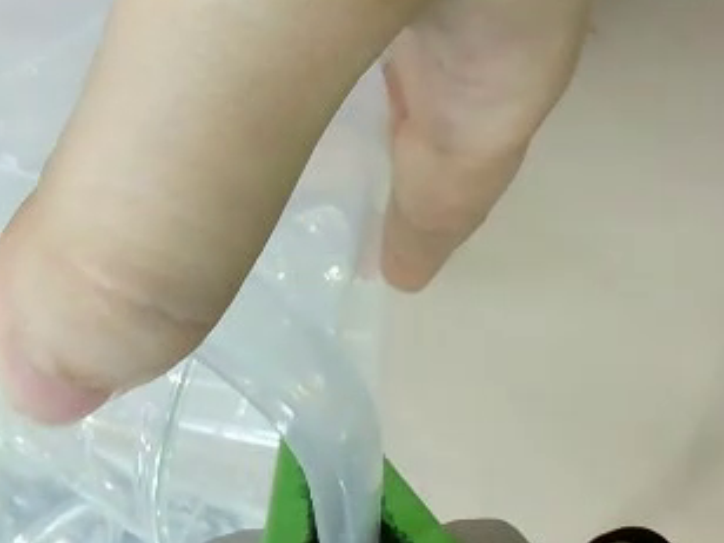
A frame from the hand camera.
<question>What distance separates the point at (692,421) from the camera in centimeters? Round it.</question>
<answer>about 41 cm</answer>
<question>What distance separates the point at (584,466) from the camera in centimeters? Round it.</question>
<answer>about 45 cm</answer>
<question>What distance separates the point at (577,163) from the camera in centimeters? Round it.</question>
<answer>about 34 cm</answer>
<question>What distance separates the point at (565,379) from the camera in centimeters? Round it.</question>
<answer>about 41 cm</answer>
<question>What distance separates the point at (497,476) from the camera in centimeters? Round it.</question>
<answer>about 48 cm</answer>
